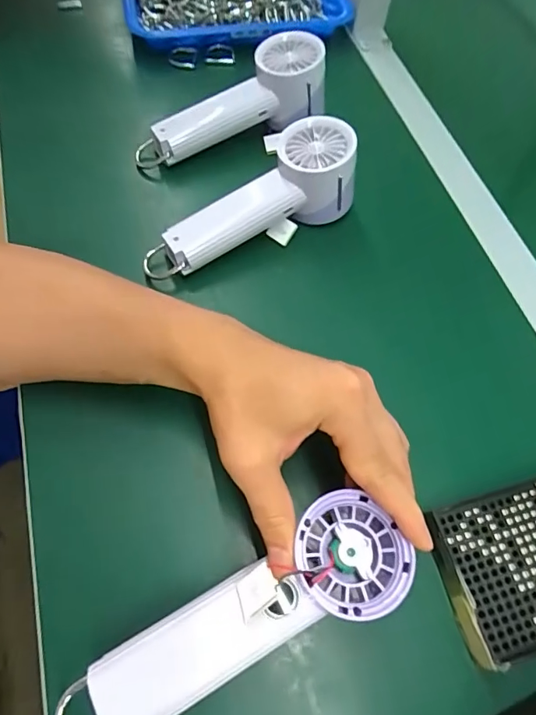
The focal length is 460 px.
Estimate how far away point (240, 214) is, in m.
0.356
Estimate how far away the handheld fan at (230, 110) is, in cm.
43.4
